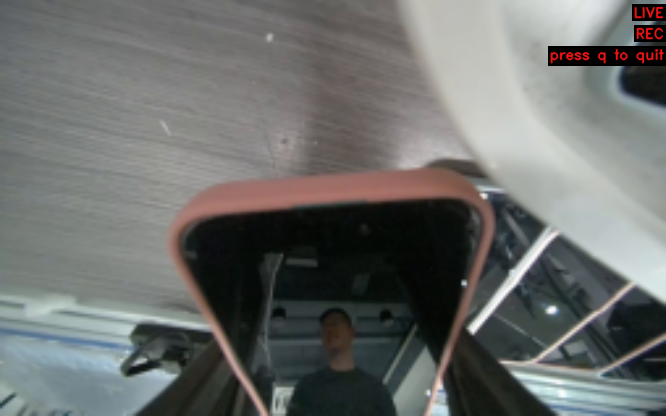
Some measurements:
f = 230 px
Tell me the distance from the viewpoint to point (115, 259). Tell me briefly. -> The z-distance from the camera to point (115, 259) is 16.8 cm.
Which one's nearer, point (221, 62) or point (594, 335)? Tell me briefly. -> Comparing point (221, 62) and point (594, 335), the smaller distance from the camera belongs to point (221, 62).
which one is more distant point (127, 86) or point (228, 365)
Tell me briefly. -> Of point (127, 86) and point (228, 365), the camera is farther from point (127, 86).
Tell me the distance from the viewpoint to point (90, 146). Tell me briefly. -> The camera sees point (90, 146) at a depth of 12.1 cm.
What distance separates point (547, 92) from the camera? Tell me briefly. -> In this image, the depth of point (547, 92) is roughly 9.6 cm.
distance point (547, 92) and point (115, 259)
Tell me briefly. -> A straight line from point (547, 92) to point (115, 259) would be 27.0 cm long.
